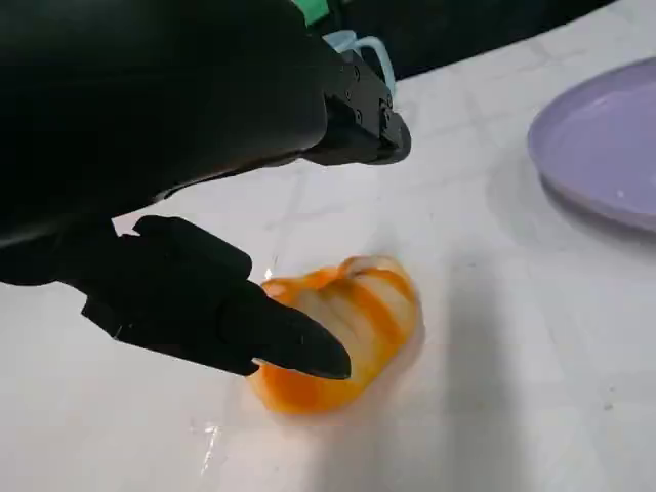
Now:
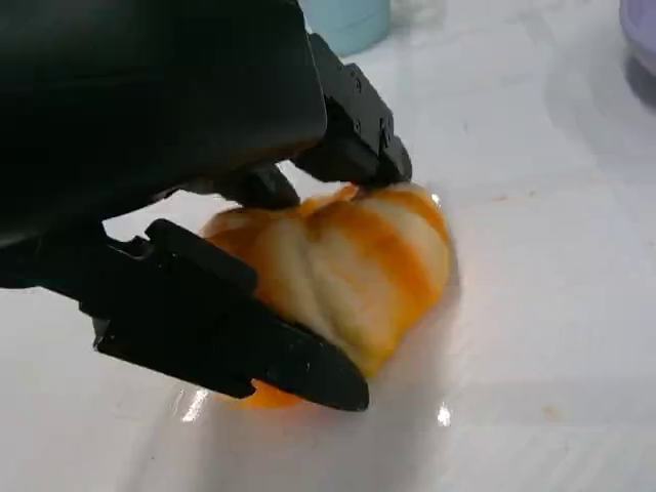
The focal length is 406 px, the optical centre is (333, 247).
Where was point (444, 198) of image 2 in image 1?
[416, 265]
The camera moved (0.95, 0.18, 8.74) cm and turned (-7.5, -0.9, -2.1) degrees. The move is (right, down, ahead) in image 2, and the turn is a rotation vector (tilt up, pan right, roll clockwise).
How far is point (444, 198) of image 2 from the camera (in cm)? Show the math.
Match in image 1: (416, 265)
Lens distortion: small
With the camera's turn undone = (416, 265) rotated by (7.5, 0.9, 2.1) degrees = (423, 215)
Disparity in x = 423 − 444 = -21 px
Pixels from centre = 423 − 333 = 90 px
Depth = (focal length × move right − pixels from centre × move ahead) / disparity = (406 × 0.95 − 90 × 8.74) / (-21) = (385.7 − 786.6) / (-21) = -400.9 / (-21) = 19.1 cm
